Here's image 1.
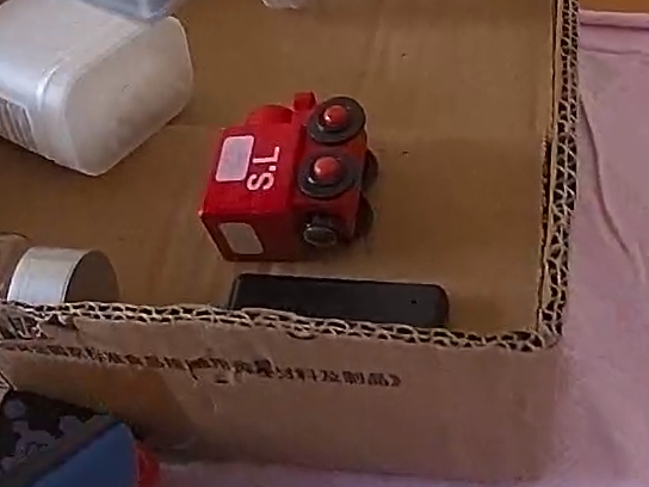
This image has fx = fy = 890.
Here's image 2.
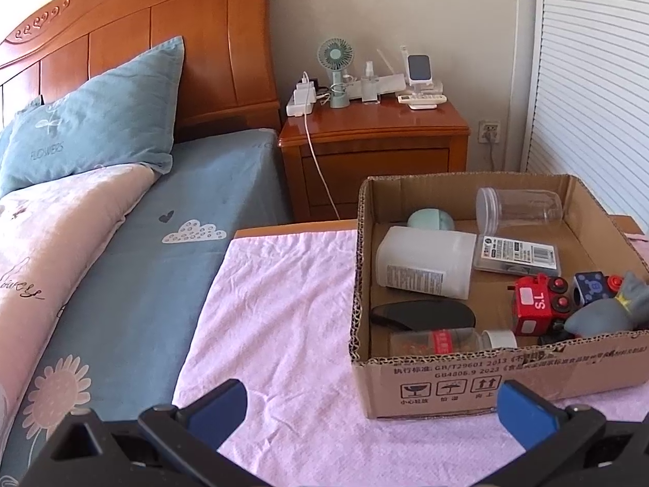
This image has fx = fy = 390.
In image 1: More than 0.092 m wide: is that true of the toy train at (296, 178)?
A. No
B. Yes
A
